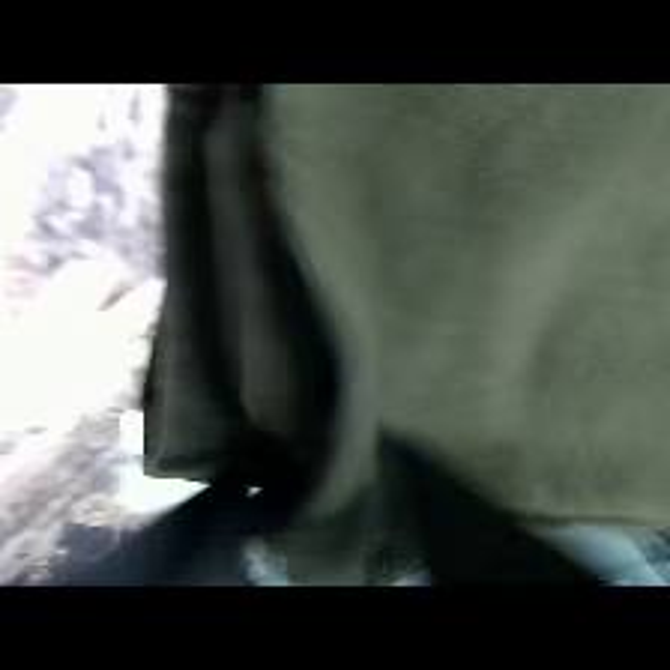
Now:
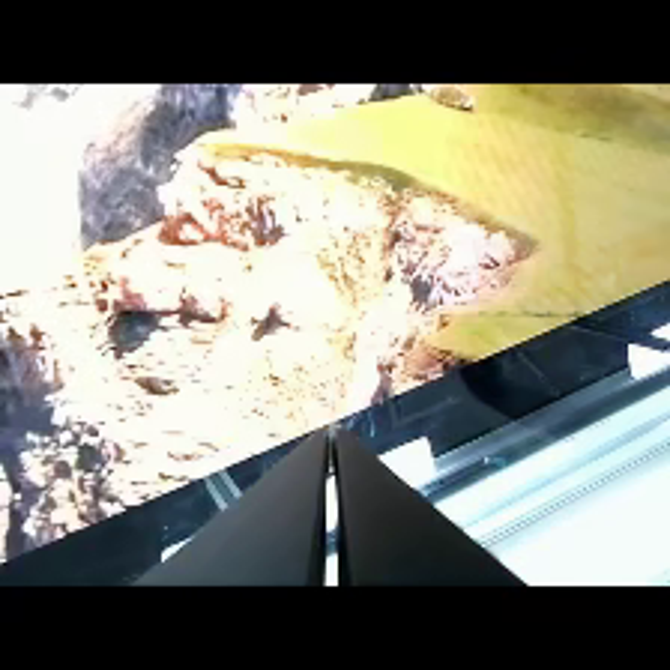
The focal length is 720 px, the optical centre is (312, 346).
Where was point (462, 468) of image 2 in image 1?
out of view
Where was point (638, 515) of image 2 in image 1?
out of view
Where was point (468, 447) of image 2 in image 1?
out of view
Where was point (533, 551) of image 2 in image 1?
out of view
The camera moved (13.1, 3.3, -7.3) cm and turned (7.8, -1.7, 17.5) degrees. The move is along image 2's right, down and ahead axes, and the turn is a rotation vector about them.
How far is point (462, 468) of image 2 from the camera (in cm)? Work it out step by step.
In image 1: out of view, so can't triangulate
Depth: about 36.9 cm
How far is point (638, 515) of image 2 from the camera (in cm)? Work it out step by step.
In image 1: out of view, so can't triangulate
Depth: about 42.7 cm
